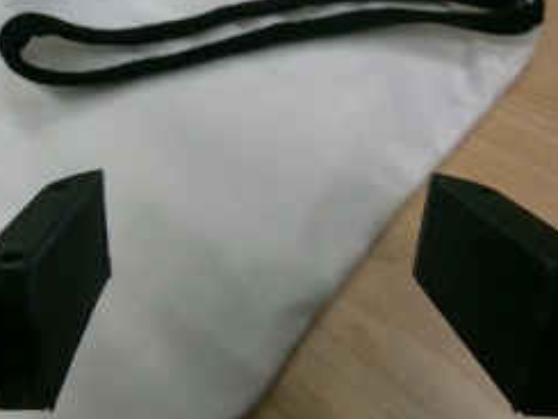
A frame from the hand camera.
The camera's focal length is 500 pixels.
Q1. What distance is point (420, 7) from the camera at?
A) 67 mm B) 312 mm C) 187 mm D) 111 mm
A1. C

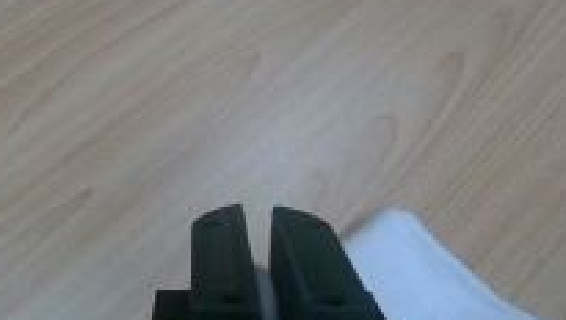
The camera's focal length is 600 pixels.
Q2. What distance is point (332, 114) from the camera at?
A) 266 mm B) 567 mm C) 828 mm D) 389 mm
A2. A

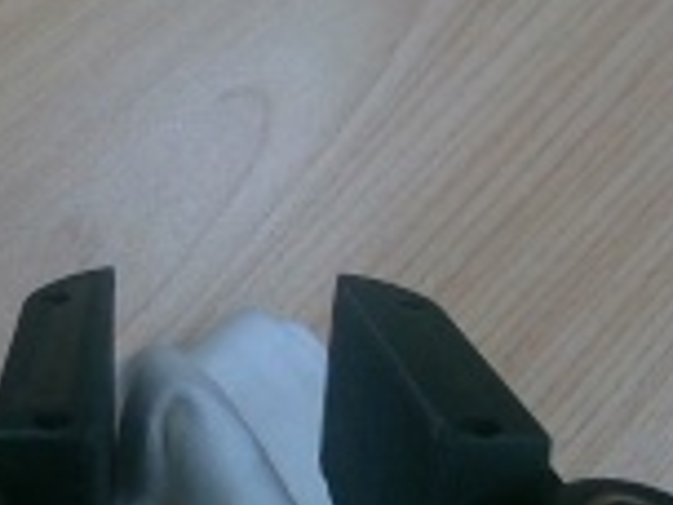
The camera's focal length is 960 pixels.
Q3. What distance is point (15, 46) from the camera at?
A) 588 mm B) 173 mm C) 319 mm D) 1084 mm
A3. B

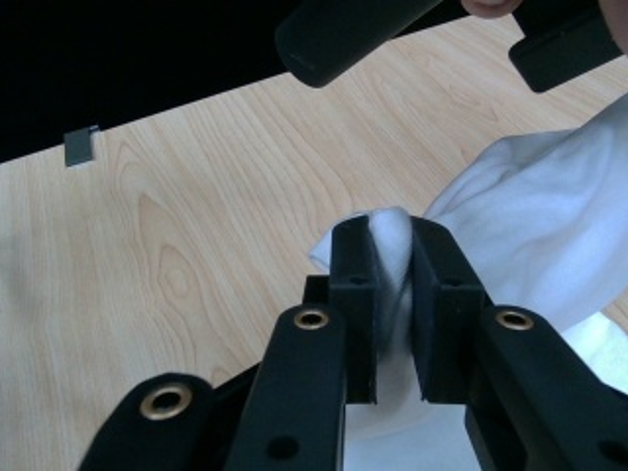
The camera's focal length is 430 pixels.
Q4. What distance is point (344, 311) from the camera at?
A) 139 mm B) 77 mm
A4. B

